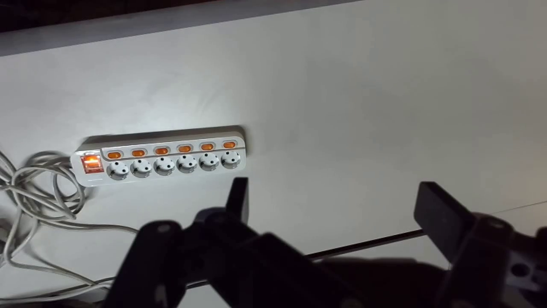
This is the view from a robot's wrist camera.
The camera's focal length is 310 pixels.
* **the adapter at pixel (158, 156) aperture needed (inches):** 3.6
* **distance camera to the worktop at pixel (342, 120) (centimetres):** 66.6
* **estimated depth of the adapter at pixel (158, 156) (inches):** 23.3
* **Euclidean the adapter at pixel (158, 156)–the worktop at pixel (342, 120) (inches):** 14.9
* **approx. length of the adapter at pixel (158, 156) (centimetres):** 31.7
